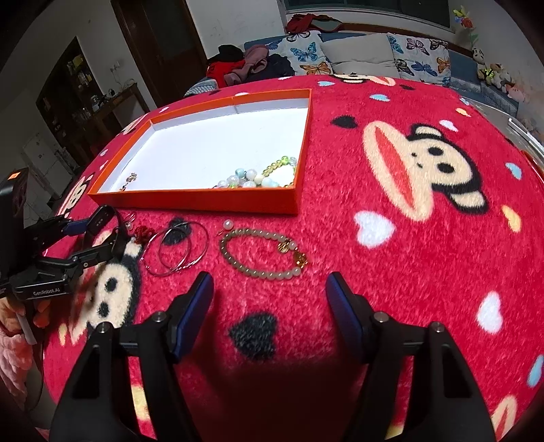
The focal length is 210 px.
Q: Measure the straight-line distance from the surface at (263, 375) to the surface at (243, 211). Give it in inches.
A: 5
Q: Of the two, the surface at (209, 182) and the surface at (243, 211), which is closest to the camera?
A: surface at (243, 211)
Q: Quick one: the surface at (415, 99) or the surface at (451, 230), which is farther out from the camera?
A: surface at (415, 99)
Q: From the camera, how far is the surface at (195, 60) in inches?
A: 65
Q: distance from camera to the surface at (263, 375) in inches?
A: 4
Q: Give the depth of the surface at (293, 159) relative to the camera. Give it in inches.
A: 7
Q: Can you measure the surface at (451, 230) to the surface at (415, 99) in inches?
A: 10
